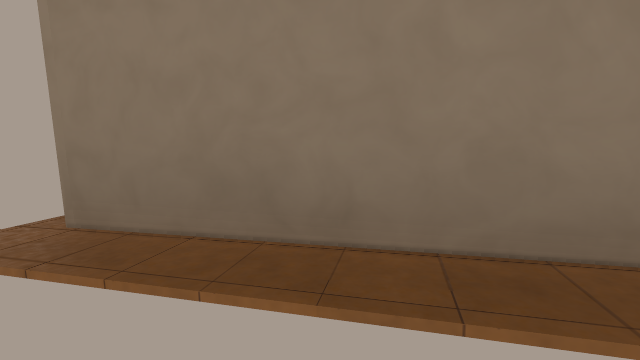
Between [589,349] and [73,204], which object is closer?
[589,349]

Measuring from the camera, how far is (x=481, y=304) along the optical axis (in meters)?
1.191

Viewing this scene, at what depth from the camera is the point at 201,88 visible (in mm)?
1991

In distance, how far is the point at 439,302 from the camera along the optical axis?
121.1cm

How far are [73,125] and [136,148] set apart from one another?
2.007ft

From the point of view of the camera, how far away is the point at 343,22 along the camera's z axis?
1.710 metres

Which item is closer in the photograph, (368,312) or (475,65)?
(368,312)

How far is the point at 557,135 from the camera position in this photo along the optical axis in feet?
4.977

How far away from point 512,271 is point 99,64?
9.775 ft

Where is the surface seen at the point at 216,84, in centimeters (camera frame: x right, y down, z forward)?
(-68.6, -63.3, 195.9)

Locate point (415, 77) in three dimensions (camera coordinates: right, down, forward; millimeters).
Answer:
(533, -572, 1651)

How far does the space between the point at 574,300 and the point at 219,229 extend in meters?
1.967

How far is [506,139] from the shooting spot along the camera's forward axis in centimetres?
157.7

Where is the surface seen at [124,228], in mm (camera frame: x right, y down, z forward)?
(-1526, 379, 2309)

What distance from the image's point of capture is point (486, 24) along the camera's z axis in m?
1.534

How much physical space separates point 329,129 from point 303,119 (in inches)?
6.99

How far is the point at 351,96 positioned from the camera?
1.751 m

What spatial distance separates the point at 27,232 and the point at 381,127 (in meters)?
2.832

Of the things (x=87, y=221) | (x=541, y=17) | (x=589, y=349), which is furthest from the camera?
(x=87, y=221)

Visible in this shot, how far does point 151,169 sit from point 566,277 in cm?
258.9

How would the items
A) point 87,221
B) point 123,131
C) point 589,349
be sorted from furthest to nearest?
point 87,221 > point 123,131 > point 589,349

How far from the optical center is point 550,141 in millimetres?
1528

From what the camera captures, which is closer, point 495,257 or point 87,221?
point 495,257
